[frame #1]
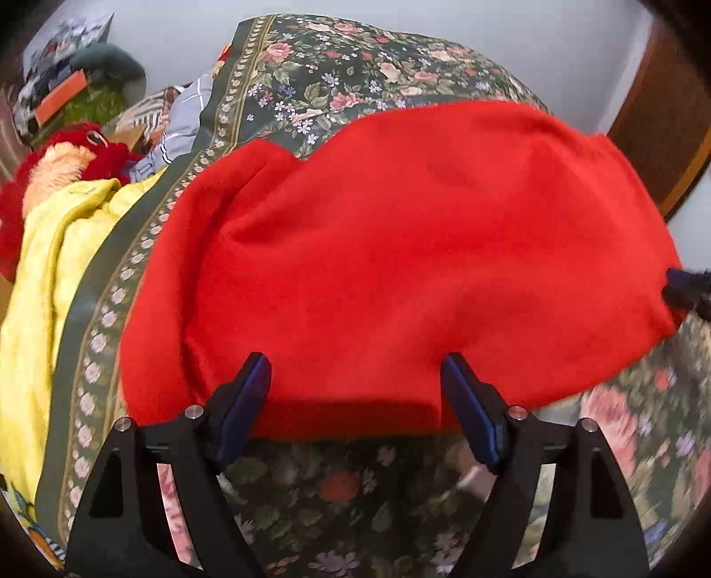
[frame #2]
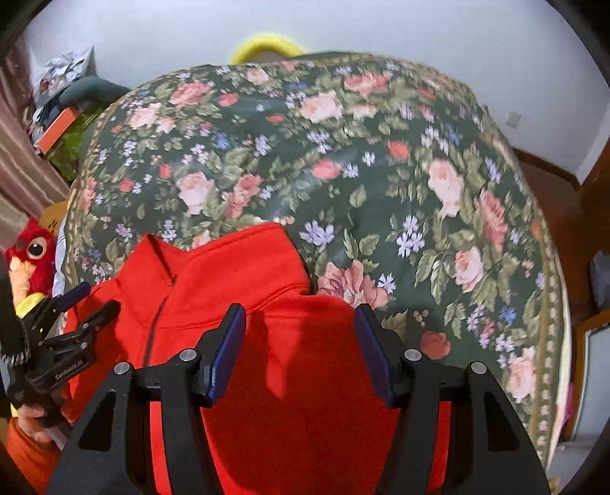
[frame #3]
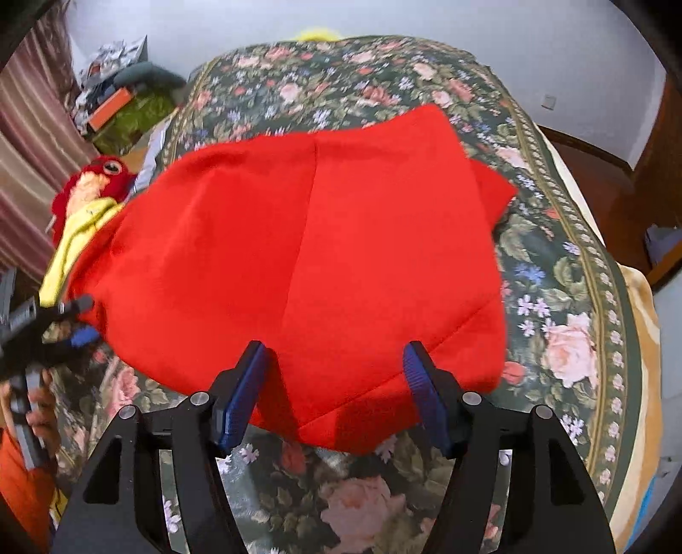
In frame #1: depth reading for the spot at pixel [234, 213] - 16.0 cm
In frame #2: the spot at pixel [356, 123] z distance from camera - 20.7 cm
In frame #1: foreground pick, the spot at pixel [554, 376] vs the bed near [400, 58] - the spot at pixel [554, 376]
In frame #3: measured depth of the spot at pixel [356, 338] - 12.5 cm
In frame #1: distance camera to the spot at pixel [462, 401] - 8.4 cm
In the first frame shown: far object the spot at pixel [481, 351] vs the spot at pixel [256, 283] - the spot at pixel [256, 283]
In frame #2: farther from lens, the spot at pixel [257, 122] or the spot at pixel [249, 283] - the spot at pixel [257, 122]
